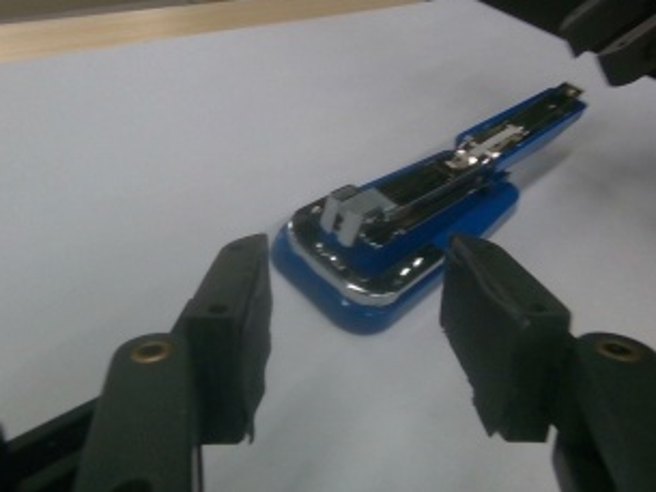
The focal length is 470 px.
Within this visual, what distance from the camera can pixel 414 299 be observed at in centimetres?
18.2

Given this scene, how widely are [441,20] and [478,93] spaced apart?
0.150 meters

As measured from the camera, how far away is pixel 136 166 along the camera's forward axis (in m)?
0.211

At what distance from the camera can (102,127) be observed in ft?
0.737

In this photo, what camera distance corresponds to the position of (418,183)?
194 millimetres

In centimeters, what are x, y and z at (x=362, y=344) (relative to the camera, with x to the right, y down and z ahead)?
(1.2, 3.5, 16.8)

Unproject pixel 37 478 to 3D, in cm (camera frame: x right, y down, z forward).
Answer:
(-3.9, 3.1, 6.1)

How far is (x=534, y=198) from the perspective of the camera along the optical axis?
0.261 metres

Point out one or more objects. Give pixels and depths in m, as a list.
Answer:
- stapler (416, 222): 0.185 m

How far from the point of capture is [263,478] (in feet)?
0.427

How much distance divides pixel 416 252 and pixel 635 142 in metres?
0.255

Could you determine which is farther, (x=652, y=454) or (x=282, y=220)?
(x=282, y=220)

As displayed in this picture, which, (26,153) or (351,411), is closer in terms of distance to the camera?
(351,411)

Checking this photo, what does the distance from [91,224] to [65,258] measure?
0.063ft

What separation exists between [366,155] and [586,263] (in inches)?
4.79

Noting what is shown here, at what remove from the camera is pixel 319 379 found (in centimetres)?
15.5

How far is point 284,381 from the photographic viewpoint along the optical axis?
15.2 cm

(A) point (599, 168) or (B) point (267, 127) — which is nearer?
(B) point (267, 127)
